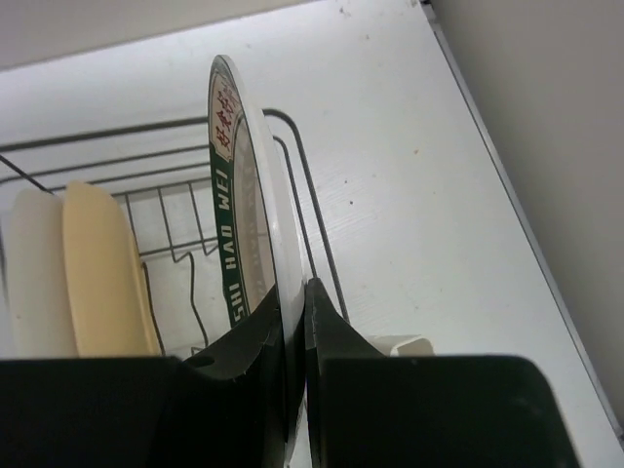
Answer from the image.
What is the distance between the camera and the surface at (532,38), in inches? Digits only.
16.9

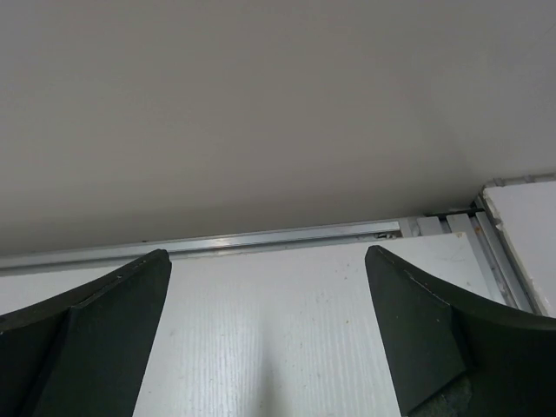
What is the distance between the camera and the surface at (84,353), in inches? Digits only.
3.3

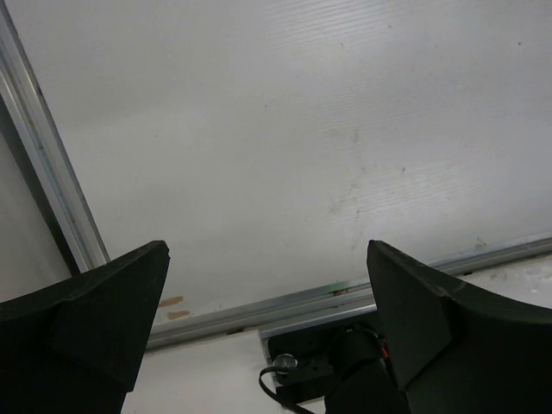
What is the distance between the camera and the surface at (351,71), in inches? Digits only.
12.7

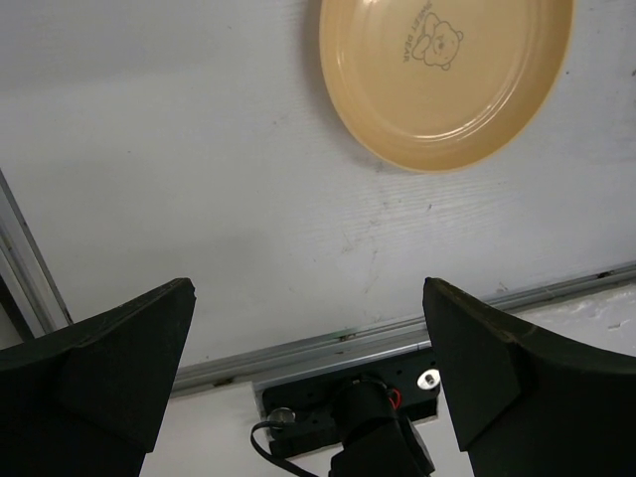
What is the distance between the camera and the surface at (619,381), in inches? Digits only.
2.0

